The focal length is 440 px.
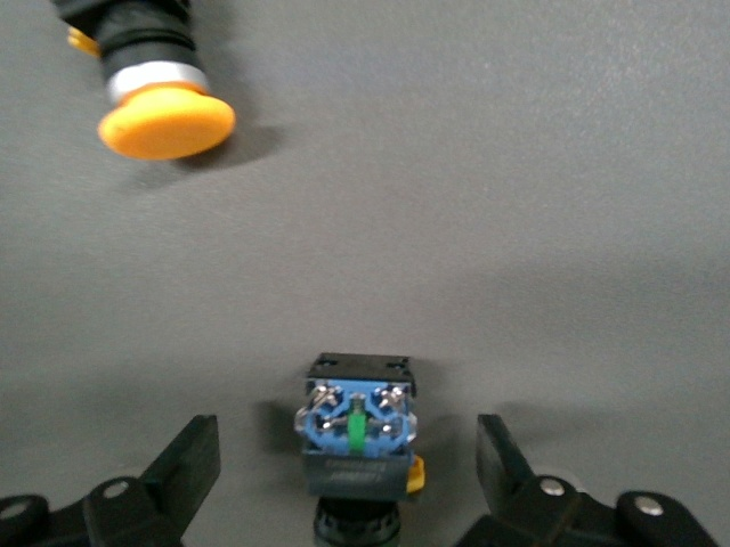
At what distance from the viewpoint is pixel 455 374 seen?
0.16 metres

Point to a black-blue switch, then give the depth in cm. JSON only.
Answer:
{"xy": [355, 439], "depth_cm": 13.4}

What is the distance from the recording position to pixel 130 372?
0.547 feet

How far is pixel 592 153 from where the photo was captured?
0.15m

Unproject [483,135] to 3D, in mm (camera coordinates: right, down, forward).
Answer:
(39, -48, 150)

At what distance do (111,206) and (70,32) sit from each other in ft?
0.20

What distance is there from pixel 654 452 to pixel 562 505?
0.283 feet

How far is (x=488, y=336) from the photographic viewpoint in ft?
0.52

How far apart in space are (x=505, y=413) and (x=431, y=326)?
4.2 centimetres

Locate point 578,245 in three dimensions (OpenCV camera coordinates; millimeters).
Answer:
(73, -10, 152)

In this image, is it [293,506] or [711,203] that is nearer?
[711,203]

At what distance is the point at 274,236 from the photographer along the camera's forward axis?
0.517 feet

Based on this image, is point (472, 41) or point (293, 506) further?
point (293, 506)

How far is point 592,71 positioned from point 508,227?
5.8 centimetres

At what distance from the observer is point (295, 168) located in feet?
0.51

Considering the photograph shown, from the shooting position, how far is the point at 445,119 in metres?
0.15

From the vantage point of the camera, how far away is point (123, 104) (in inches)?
4.97
